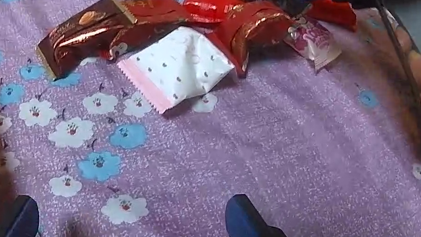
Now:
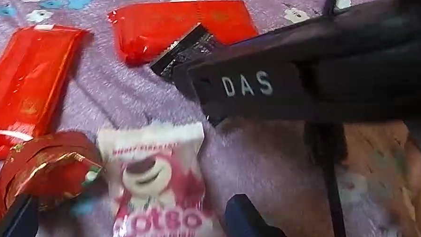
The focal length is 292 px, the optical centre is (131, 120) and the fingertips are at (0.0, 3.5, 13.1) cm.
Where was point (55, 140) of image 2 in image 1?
[268, 6]
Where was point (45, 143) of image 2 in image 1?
[261, 6]
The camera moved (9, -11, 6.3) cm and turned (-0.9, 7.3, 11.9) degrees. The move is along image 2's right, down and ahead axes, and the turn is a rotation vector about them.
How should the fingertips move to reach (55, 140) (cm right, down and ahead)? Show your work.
Match in image 1: (268, 6)
Lens distortion: too large to triangulate
Estimated depth ≈ 12.7 cm
Right of the camera = (x − centre x) × depth / focal length = (55 − 131) × 12.7 / 292 = -3.3 cm
Down from the camera = (y − centre y) × depth / focal length = (140 − 120) × 12.7 / 292 = 0.9 cm
Offset = (right, down, depth) − fingertips = (-3.3, 0.9, 12.7) − (0.0, 3.5, 13.1) = (-3.3, -2.6, -0.4) cm
Would closing now pinch that exact spot? no
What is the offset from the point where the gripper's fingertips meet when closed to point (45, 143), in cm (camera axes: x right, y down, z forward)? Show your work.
Match in image 1: (261, 6)
Lens distortion: too large to triangulate
Estimated depth ≈ 12.6 cm
Right of the camera ≈ -3.9 cm
Down from the camera ≈ 1.0 cm
Offset = (right, down, depth) − fingertips = (-3.9, 1.0, 12.6) − (0.0, 3.5, 13.1) = (-3.9, -2.5, -0.5) cm
Would closing now pinch that exact spot? no
